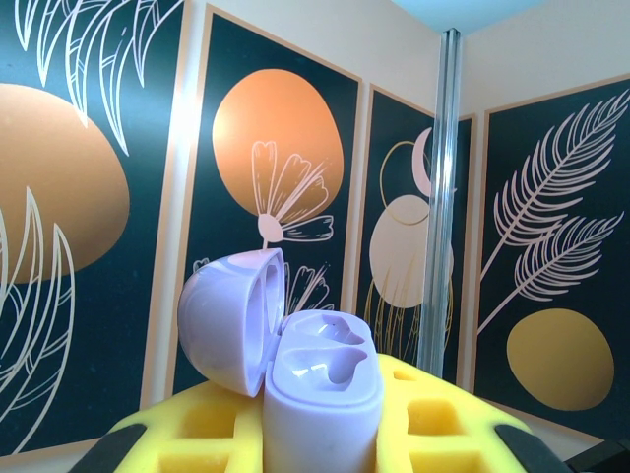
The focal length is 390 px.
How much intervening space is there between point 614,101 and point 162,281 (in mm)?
806

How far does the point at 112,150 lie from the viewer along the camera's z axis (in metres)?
0.504

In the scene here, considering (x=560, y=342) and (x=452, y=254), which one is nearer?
(x=560, y=342)

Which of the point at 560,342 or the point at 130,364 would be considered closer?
the point at 130,364

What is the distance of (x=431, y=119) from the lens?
0.922 meters

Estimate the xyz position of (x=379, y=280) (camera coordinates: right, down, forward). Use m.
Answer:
(0.139, 0.087, 0.815)

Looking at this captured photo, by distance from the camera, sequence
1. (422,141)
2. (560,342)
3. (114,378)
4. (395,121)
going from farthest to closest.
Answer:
1. (422,141)
2. (395,121)
3. (560,342)
4. (114,378)

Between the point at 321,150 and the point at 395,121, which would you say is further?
the point at 395,121

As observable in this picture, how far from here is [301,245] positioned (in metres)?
0.692

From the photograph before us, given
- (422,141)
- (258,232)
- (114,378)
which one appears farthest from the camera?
(422,141)

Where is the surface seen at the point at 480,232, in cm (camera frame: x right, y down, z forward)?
(36.5, -1.4, 84.5)

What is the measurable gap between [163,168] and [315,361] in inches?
20.74

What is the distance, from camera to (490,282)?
817mm

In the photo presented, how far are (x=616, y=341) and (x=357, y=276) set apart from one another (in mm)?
447

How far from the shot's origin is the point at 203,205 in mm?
579

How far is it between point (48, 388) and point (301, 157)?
49.5 cm

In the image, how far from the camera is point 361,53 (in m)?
0.779

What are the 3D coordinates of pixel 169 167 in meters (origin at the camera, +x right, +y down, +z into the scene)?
(-0.203, -0.101, 0.549)

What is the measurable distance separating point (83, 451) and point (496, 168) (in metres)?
0.873

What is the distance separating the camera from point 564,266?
2.330 ft

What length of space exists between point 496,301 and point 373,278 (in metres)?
0.261

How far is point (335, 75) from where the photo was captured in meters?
0.736

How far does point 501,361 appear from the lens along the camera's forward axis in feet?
2.566
